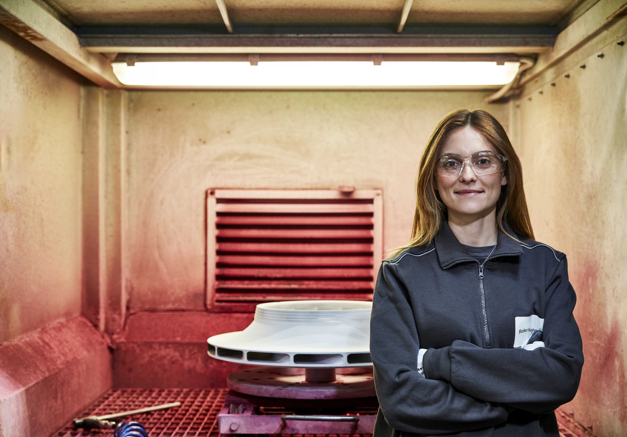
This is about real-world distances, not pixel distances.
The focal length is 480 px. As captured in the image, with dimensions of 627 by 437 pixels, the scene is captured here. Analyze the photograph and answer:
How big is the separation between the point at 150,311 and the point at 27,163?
115cm

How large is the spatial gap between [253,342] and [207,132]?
1.58m

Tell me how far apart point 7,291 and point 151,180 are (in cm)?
109

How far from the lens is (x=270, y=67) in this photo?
2541 millimetres

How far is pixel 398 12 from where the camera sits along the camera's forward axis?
229 centimetres

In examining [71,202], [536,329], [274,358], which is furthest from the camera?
[71,202]

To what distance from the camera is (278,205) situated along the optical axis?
2975 millimetres

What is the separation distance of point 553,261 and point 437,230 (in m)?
0.34

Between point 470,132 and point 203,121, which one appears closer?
point 470,132

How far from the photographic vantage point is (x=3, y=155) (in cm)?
215

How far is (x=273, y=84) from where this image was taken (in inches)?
104

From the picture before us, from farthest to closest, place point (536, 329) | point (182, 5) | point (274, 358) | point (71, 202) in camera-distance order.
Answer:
point (71, 202) → point (182, 5) → point (274, 358) → point (536, 329)

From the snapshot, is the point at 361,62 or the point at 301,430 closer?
the point at 301,430

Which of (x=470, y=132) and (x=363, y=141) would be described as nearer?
(x=470, y=132)

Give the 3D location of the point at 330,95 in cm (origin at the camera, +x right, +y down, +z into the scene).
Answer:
(11, -78, 303)

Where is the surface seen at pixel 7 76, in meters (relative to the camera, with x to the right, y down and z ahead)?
(-1.39, -0.65, 2.18)

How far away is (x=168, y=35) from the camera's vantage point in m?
2.42

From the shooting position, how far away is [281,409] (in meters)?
2.12

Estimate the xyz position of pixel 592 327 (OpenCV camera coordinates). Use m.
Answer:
(1.22, 0.48, 2.09)

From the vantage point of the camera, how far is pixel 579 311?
2.23 m

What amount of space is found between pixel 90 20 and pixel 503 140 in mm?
2082

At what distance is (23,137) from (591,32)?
2626 millimetres

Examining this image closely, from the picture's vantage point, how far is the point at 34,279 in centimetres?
240
